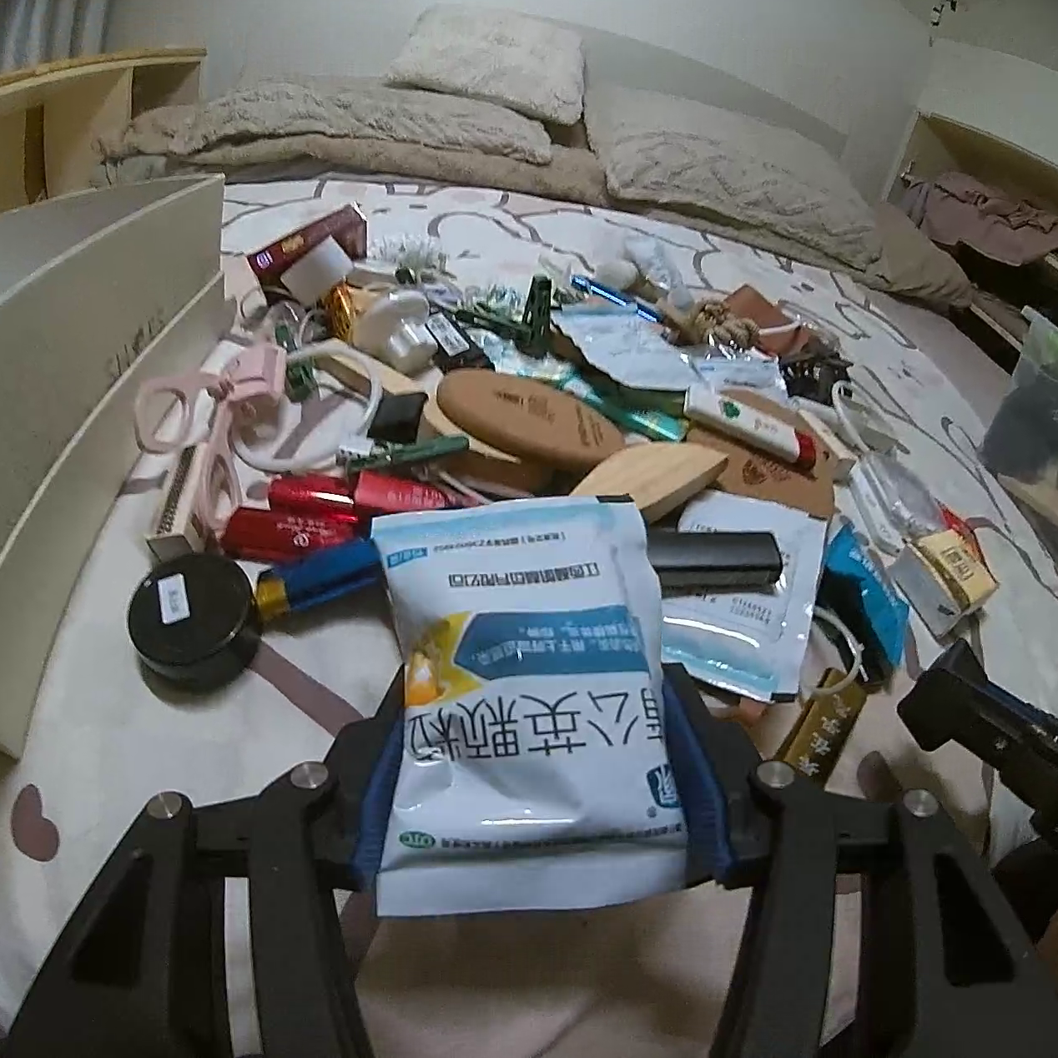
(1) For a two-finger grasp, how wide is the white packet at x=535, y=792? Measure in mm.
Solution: 50
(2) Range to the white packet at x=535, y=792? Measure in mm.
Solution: 85
